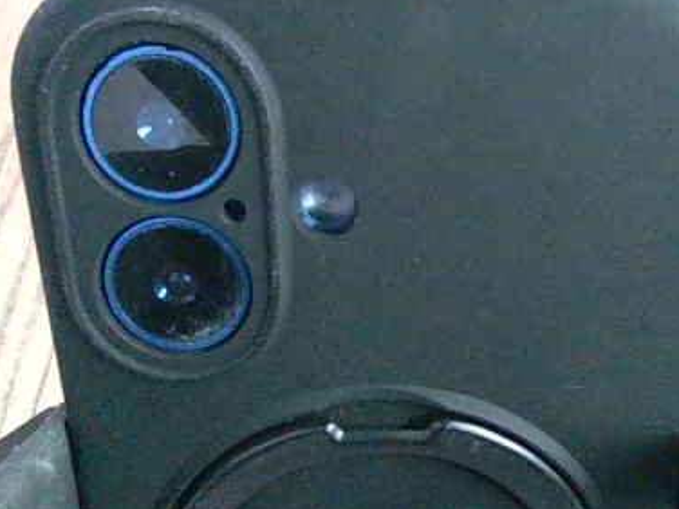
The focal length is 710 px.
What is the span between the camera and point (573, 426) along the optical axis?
0.079 meters

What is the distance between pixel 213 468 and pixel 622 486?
4.4 cm

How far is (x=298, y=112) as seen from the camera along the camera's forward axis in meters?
0.069

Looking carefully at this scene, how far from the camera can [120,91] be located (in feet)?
0.226

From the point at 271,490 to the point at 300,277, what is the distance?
0.084 feet

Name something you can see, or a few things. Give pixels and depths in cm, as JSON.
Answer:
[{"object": "phone case", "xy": [511, 222], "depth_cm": 7.1}]

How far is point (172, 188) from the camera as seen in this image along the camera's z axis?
7.1cm

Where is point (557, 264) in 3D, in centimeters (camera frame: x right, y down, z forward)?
(2.3, 0.1, 7.3)

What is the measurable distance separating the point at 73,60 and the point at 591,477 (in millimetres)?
66

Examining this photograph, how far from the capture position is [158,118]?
69 mm

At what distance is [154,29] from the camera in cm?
6.6

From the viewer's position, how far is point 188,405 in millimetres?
80

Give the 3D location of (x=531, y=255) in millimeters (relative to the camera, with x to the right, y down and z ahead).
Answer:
(20, 0, 72)

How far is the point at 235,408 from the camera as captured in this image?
3.15 inches
